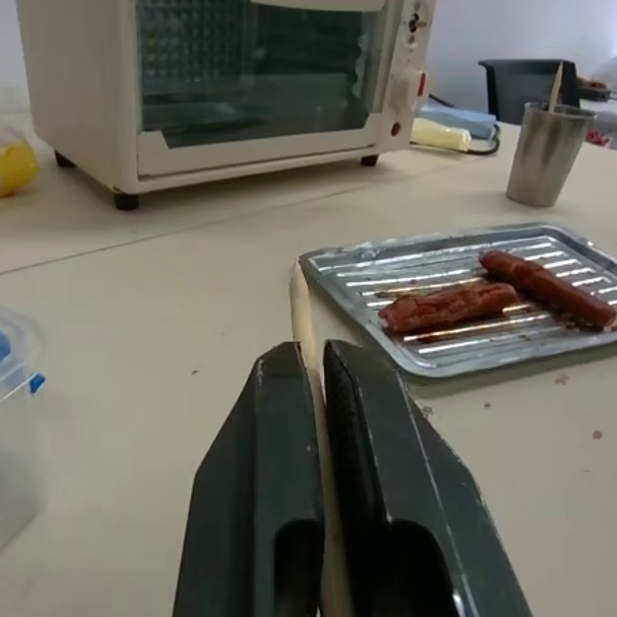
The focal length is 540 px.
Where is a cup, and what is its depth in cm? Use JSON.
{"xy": [551, 136], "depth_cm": 48.7}
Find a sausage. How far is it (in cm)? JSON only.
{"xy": [529, 277], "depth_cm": 34.1}
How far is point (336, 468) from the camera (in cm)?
7.3
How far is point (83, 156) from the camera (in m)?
0.433
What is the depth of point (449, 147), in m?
0.666
